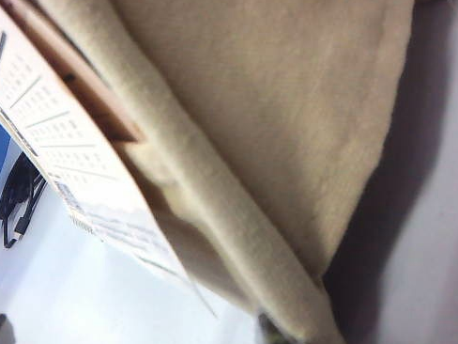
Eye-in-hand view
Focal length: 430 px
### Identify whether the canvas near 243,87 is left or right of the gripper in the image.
right

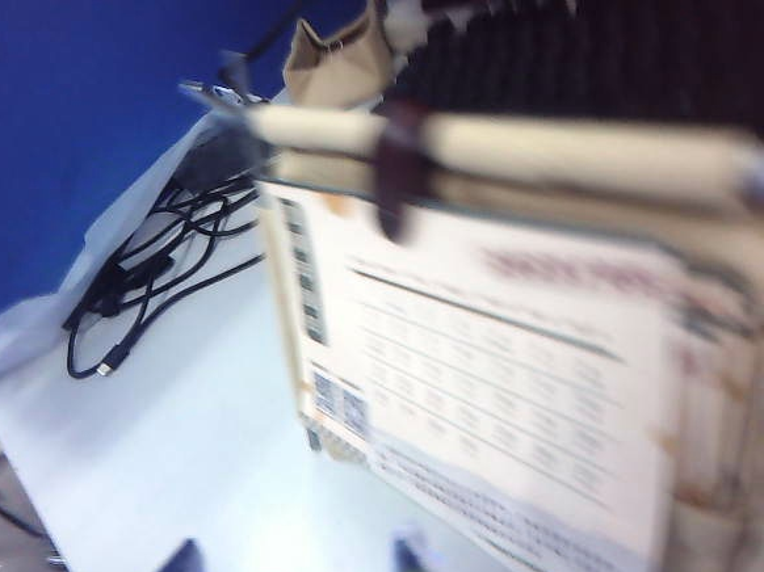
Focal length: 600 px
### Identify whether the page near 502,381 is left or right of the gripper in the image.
right

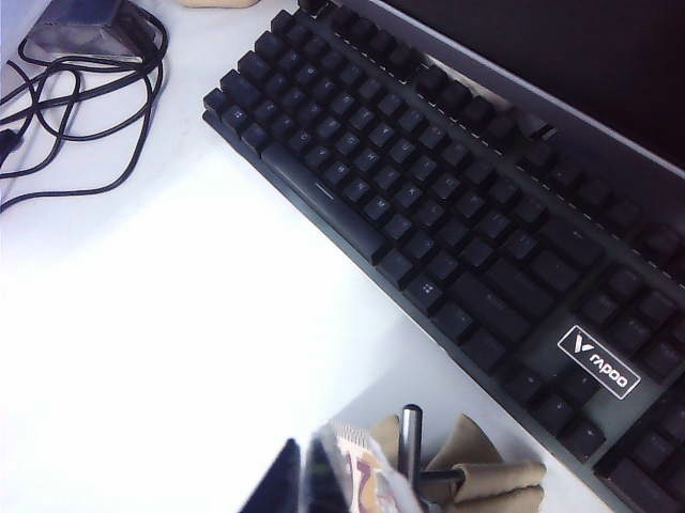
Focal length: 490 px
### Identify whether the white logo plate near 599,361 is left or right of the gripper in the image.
right

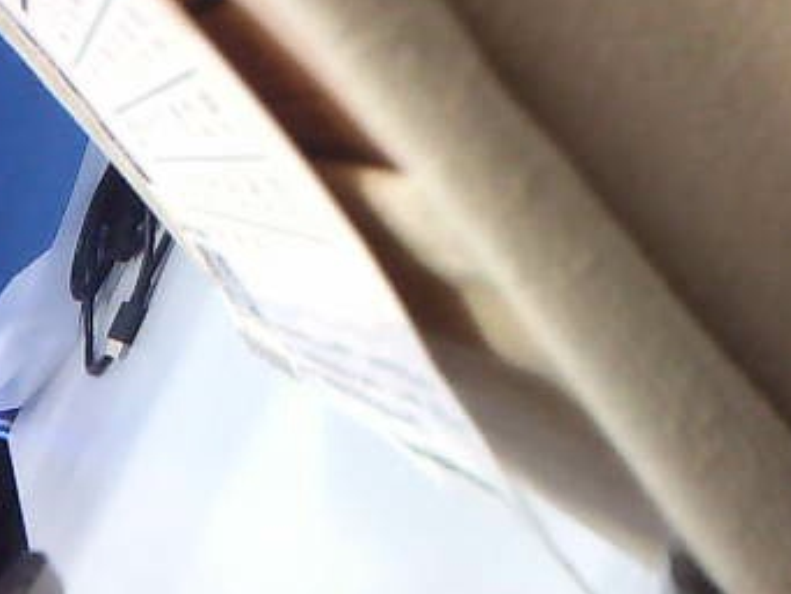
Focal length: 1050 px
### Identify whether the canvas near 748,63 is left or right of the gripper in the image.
right

